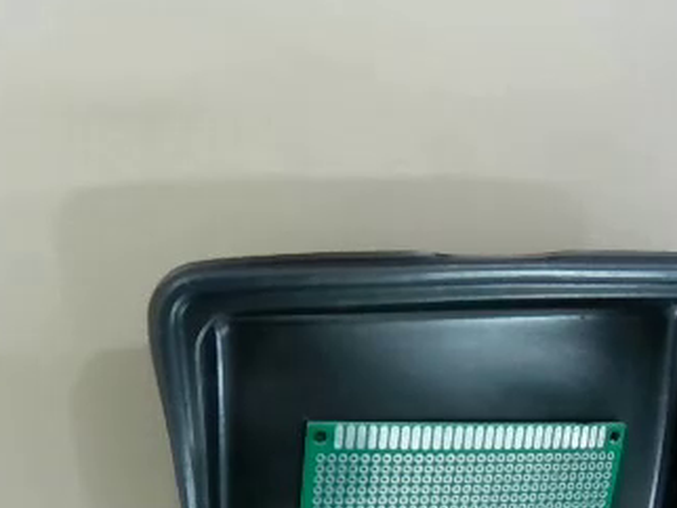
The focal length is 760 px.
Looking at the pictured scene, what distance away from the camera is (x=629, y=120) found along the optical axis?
17.1cm

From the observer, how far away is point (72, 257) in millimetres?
147

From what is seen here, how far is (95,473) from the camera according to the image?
0.499 ft

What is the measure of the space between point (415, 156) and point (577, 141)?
0.130ft

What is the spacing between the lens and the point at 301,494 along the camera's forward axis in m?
0.162

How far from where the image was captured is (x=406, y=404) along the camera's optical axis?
16.0cm

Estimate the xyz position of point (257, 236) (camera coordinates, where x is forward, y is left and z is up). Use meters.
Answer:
(0.155, 0.016, 0.004)

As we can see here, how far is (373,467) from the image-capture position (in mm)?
164

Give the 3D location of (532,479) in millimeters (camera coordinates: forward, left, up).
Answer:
(173, -48, -52)

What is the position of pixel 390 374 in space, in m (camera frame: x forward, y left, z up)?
(0.157, -0.011, -0.025)

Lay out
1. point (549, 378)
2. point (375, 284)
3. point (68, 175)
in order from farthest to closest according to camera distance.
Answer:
point (549, 378) > point (68, 175) > point (375, 284)

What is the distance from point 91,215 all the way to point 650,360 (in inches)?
5.20

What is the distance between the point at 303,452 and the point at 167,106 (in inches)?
3.10

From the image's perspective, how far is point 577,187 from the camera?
0.556 ft

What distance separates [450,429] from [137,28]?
0.108 metres

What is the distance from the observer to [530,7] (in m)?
0.163

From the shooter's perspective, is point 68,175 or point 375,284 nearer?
point 375,284

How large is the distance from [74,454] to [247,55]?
0.092 metres

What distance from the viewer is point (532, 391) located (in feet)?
0.544

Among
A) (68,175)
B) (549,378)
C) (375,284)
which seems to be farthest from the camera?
(549,378)

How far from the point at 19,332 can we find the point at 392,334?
7.7 centimetres

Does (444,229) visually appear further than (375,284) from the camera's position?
Yes
